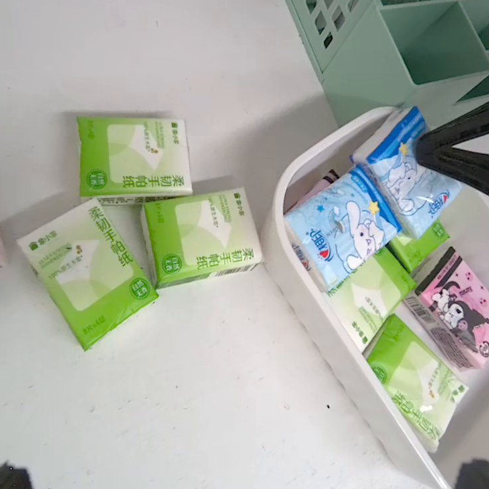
Physically, the green pack at [92, 276] is about 0.071 meters in length.
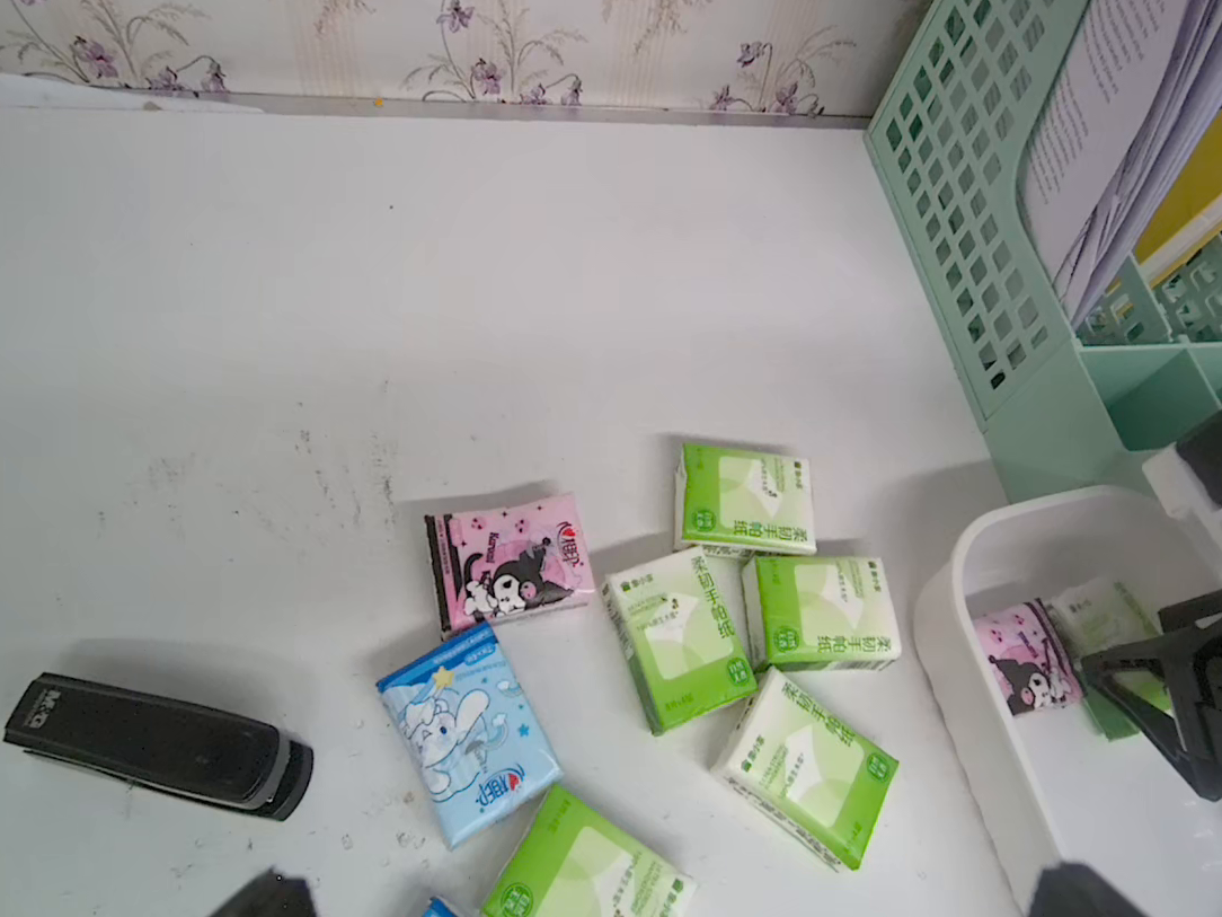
Physically, the box at [815, 604] is about 0.079 meters in length.
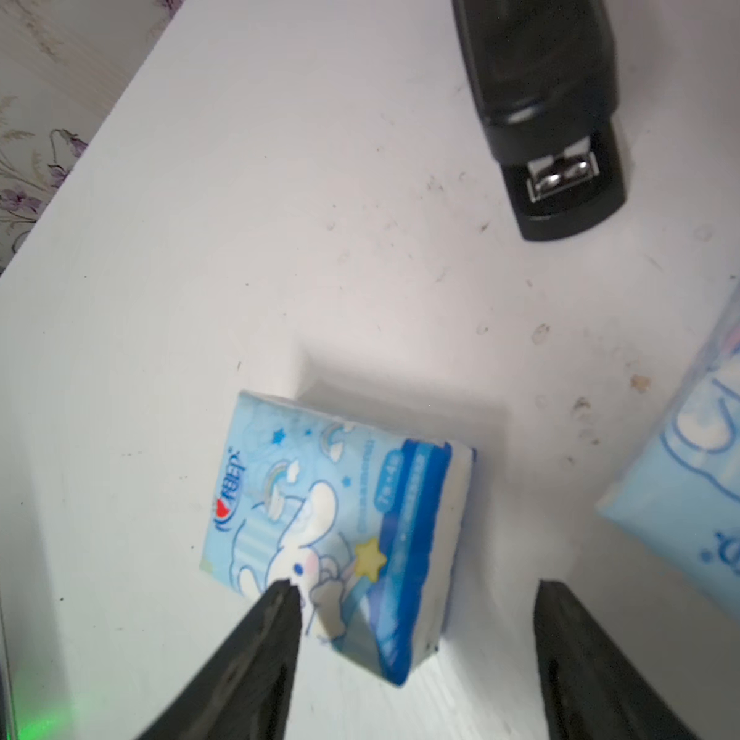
Physically, the light blue pocket tissue pack at [338, 499] is about 0.070 meters in length.
